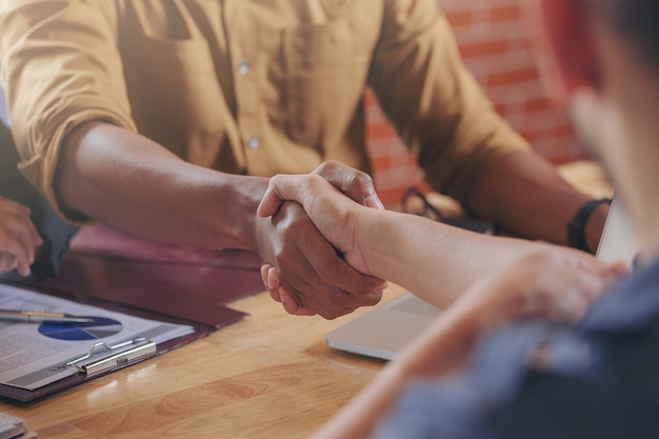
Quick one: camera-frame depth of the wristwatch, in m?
About 1.54 m.

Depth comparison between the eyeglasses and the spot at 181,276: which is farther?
The eyeglasses.

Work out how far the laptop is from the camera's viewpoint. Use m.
About 1.29 m.

